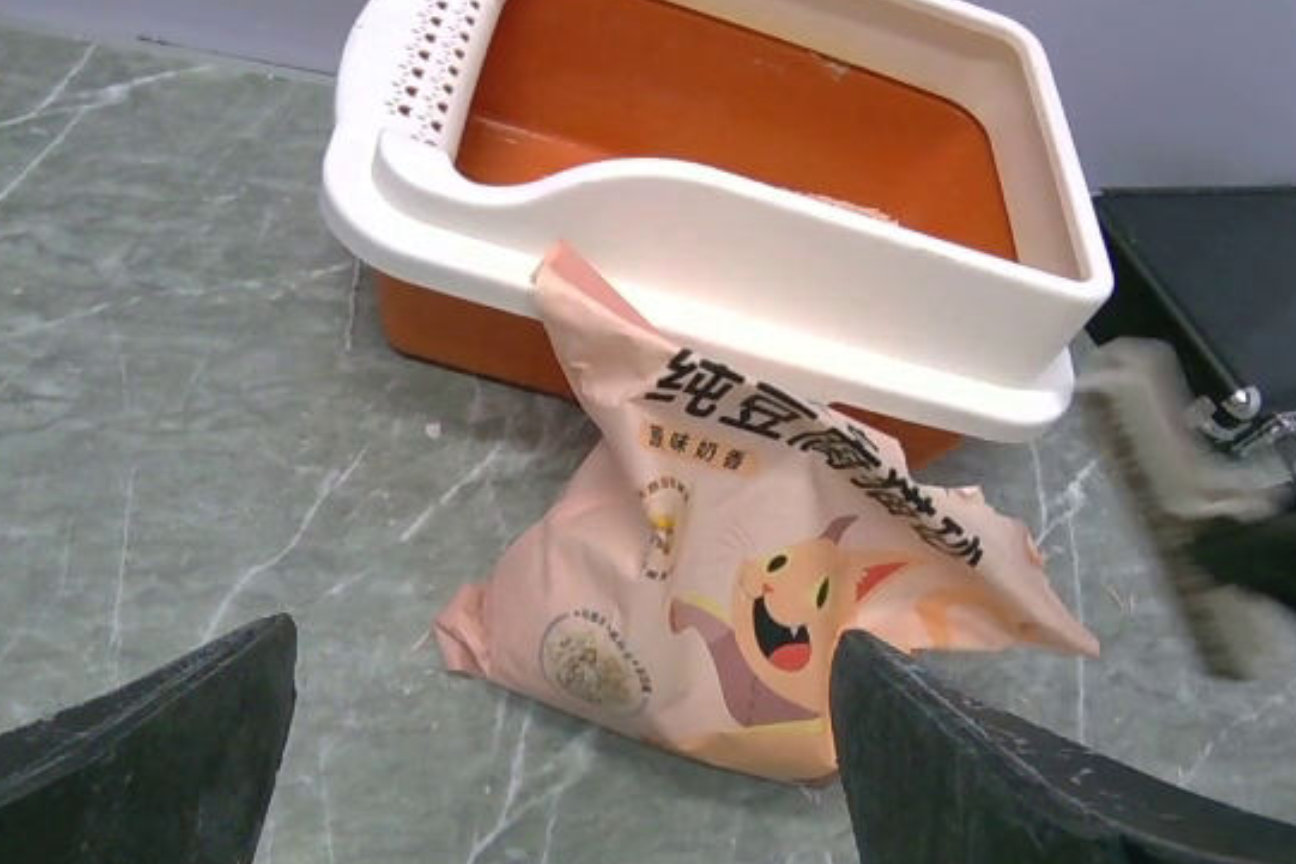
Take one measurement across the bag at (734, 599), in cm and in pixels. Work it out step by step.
Physical span ≈ 15.1 cm
Edge pixels: (650, 742), (843, 417)
Span in pixels = √((843 - 650)² + (742 - 417)²) = 378 px
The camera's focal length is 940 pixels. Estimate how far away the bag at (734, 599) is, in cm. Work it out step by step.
Distance from the camera = focal length × physical span / span in pixels = 940 × 15.1 / 378 = 37.6 cm
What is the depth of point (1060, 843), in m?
0.074
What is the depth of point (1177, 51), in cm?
66.5
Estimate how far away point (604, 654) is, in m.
0.364
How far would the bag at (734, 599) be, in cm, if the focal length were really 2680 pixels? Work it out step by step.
Distance from the camera = focal length × physical span / span in pixels = 2680 × 15.1 / 378 = 107.1 cm
